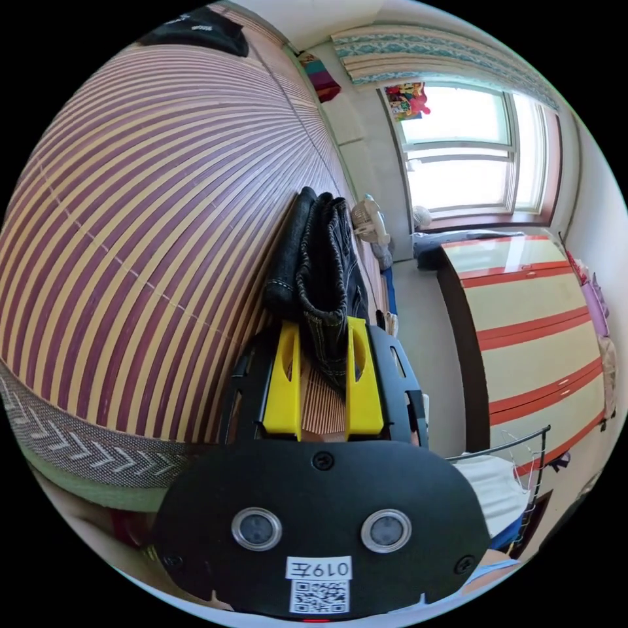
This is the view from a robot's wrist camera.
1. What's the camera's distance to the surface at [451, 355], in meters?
1.506m from the camera.
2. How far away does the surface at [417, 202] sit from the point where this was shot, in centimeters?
Roughly 186.0cm from the viewpoint.
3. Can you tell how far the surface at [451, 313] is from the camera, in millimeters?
Depth: 1635mm.
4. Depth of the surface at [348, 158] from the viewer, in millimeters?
That's 1291mm.
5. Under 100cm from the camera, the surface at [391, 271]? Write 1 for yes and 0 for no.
0
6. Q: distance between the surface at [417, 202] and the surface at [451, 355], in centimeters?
188.1cm or so.
